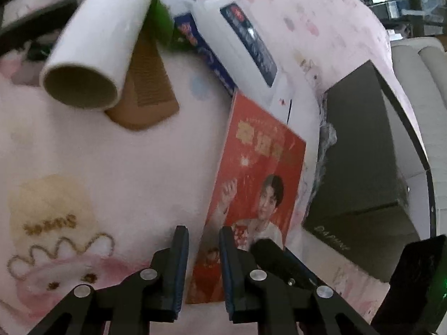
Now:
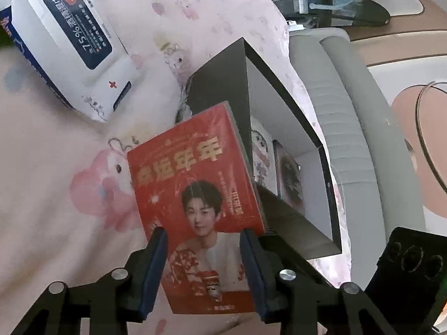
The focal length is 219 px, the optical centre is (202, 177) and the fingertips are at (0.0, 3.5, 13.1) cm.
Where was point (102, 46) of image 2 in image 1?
[271, 64]
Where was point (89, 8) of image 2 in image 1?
[252, 25]
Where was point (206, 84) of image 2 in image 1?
[344, 108]
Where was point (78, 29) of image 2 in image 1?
[254, 47]
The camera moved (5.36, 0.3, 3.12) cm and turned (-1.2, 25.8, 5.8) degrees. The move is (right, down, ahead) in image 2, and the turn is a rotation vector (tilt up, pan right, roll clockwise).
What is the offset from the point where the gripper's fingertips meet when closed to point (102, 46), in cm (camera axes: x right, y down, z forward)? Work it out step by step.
Same point in image 1: (271, 64)
Lens distortion: too large to triangulate
Depth ≈ 14.1 cm
Right of the camera ≈ -8.1 cm
Down from the camera ≈ -10.7 cm
From the fingertips = (right, down, depth) − fingertips = (-8.1, -10.7, 14.1) − (0.0, 3.5, 13.1) = (-8.1, -14.2, 1.0) cm
Would the fingertips close on that exact spot? no
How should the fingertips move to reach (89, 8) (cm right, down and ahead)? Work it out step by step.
Same point in image 1: (252, 25)
Lens distortion: too large to triangulate
Depth ≈ 12.2 cm
Right of the camera ≈ -9.3 cm
Down from the camera ≈ -14.1 cm
From the fingertips = (right, down, depth) − fingertips = (-9.3, -14.1, 12.2) − (0.0, 3.5, 13.1) = (-9.3, -17.6, -0.9) cm
Would the fingertips close on that exact spot? no
